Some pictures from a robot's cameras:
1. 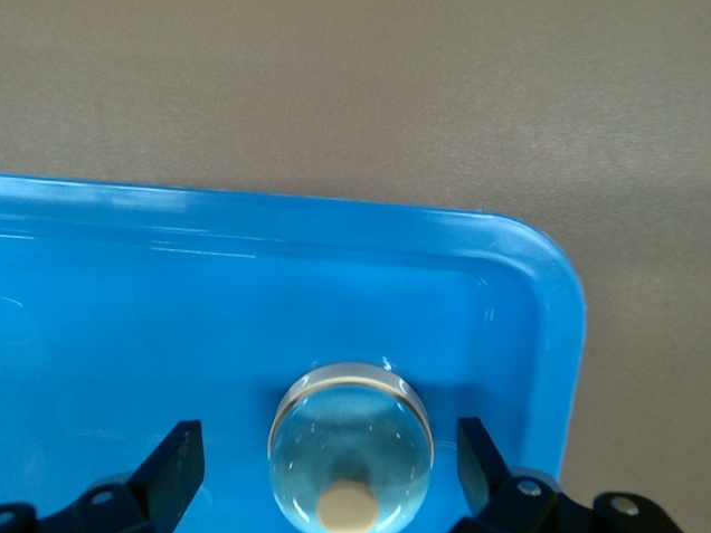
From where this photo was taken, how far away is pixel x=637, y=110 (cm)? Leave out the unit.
16
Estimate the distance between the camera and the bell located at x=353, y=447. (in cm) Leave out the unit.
14
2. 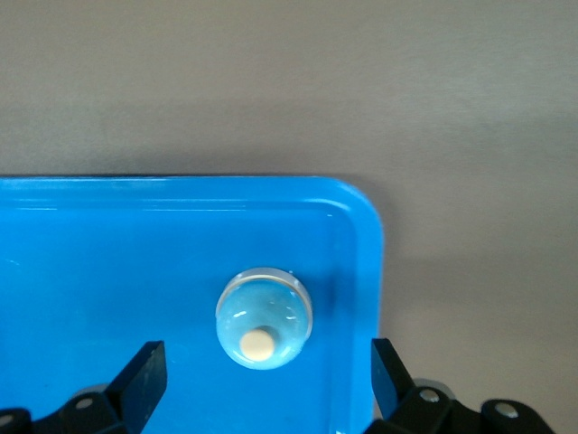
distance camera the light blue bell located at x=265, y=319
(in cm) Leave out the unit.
21
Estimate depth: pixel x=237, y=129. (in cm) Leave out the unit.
22
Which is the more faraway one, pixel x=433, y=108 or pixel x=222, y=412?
pixel x=222, y=412
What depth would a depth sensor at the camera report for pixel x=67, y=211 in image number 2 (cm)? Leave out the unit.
24
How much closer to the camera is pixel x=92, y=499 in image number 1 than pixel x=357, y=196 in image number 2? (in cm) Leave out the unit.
9
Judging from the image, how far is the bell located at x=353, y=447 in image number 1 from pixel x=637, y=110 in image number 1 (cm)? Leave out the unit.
16
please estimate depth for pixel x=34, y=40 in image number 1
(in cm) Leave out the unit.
16
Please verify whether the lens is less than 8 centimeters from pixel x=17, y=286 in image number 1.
Nope.
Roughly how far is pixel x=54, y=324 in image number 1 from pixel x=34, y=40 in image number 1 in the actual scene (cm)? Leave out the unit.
11
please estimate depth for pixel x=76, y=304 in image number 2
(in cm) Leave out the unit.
25
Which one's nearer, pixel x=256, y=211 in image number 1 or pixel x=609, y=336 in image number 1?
pixel x=256, y=211 in image number 1
